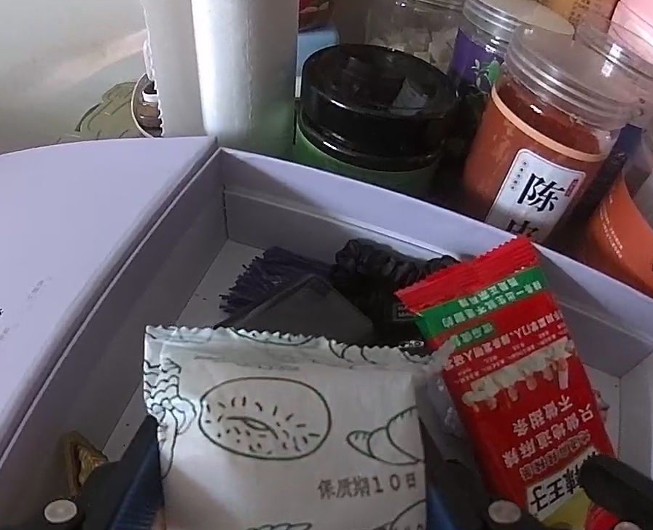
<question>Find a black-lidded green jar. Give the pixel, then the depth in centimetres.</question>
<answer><372, 124>, 18.2 centimetres</answer>
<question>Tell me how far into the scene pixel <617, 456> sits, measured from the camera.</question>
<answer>It's about 17.1 centimetres away.</answer>
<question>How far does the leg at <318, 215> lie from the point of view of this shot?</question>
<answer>I don't see the leg anywhere in the frame.</answer>
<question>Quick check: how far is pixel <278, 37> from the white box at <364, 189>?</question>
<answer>About 8.1 centimetres apart.</answer>
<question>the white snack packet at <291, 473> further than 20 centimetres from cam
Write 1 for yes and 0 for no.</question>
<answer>0</answer>
